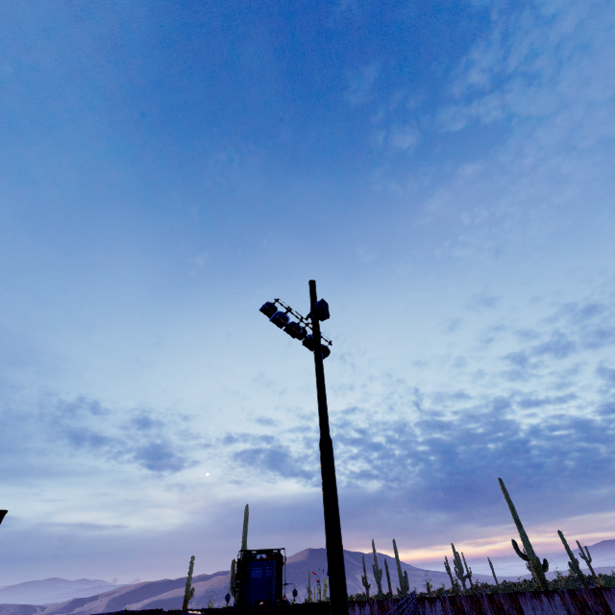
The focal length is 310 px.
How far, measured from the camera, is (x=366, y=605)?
59.0 ft

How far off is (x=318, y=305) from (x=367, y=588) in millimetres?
85964

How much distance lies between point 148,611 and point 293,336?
57.2 ft

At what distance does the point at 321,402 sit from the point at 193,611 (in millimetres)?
21100

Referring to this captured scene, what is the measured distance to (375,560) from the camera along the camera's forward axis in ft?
218

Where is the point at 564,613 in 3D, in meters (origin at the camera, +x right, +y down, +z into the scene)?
(13.13, 15.64, 15.71)

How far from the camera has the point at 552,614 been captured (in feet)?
51.9

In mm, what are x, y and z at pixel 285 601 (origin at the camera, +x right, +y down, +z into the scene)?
(-803, 10904, 11422)

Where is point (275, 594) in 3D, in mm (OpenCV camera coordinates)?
(-1391, 12396, 13289)

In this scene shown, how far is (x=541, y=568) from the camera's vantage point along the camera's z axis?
24.8 metres

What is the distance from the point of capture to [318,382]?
8.55m

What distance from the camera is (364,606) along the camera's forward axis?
708 inches

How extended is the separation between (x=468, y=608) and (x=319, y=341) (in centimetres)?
1895

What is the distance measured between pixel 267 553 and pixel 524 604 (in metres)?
14.7

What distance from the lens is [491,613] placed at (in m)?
16.4

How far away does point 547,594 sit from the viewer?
1628 centimetres

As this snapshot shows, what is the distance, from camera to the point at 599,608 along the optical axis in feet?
50.9
